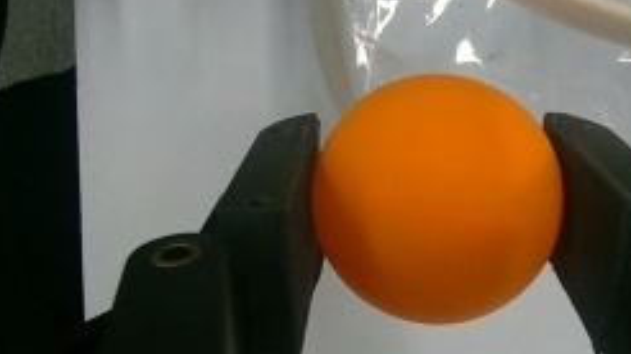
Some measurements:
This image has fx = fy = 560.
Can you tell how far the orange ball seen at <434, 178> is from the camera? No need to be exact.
0.09 m
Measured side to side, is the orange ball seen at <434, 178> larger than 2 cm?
yep
